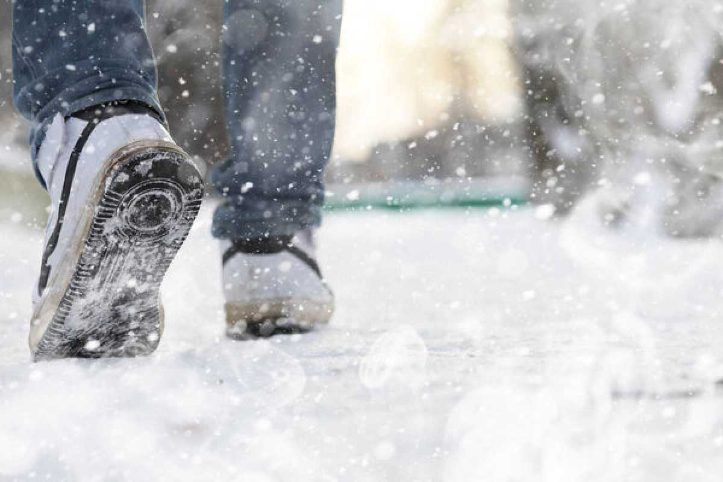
1. the raised sneaker at x=109, y=232 how wide
A: 0.073 m
B: 0.112 m
C: 0.173 m
B
